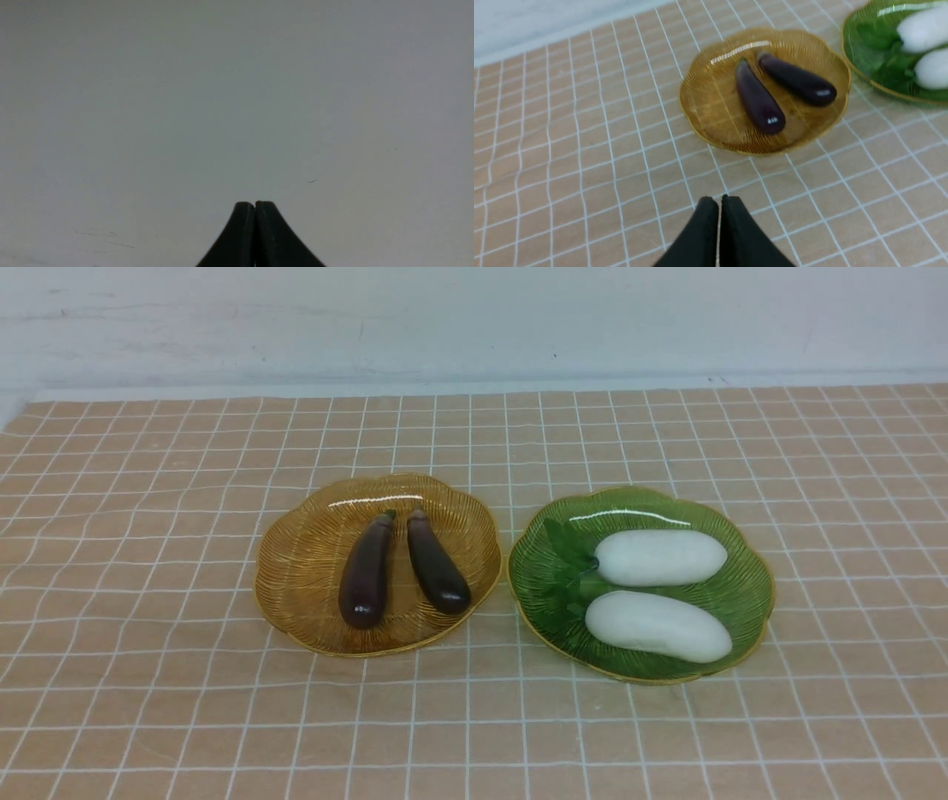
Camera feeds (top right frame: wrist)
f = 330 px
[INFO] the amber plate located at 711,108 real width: 24.3 cm
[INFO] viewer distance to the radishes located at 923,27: 47.7 cm
